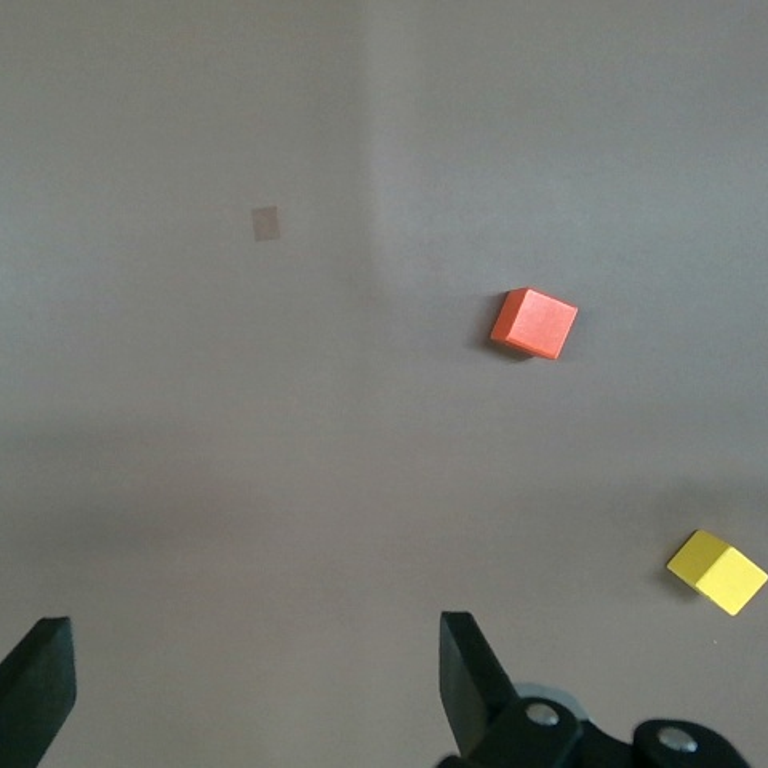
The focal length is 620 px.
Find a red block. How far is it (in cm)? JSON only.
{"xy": [535, 324], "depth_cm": 54.2}
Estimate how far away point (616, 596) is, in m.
0.62
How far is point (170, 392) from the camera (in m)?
0.59
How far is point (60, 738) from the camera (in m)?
0.63
